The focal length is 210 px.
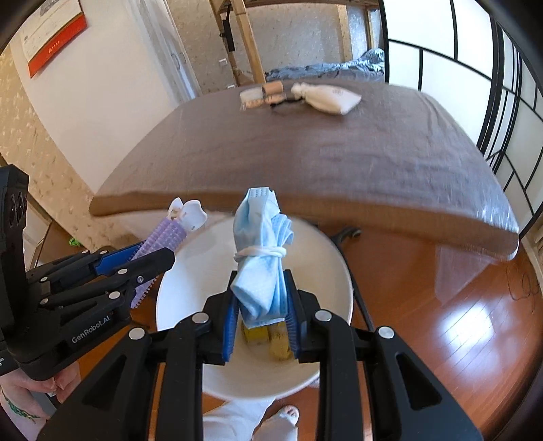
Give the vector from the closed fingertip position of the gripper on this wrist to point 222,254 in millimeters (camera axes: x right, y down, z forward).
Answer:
(-73, 9, 235)

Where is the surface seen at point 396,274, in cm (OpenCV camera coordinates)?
(69.4, 23.5, 90.8)

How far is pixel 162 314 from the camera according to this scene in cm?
25.7

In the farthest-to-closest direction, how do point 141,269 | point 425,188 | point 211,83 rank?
point 211,83
point 425,188
point 141,269

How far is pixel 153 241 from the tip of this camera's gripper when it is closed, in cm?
9.9

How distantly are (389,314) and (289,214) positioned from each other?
94.7 cm

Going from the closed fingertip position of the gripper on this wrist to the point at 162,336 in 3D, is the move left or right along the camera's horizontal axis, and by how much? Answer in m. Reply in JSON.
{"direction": "left", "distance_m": 0.041}

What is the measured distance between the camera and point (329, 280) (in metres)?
0.264

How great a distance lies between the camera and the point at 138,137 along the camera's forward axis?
64.2 cm

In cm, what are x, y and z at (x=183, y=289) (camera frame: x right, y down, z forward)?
(-13.1, 9.9, 31.8)

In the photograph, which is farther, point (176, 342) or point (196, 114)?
point (196, 114)

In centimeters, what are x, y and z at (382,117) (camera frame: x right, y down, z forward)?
(18.7, -17.4, 25.4)

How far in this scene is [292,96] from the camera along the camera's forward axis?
352mm

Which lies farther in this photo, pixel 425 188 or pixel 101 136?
pixel 101 136

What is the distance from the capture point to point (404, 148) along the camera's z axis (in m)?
0.204

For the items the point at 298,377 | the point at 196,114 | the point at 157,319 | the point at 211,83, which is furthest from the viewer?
the point at 211,83

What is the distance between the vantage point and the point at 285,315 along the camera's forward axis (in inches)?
3.46

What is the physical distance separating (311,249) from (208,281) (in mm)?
195

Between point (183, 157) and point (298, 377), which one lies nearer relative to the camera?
point (298, 377)

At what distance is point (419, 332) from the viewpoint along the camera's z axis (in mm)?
707

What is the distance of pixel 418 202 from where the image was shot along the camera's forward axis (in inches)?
6.21

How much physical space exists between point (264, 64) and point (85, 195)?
2509mm

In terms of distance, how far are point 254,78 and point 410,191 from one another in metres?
1.321

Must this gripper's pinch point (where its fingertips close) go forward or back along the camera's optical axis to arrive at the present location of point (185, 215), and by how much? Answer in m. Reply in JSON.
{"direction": "forward", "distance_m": 0.039}

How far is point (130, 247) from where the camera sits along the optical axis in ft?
0.506

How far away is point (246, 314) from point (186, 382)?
48 mm

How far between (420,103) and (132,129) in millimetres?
885
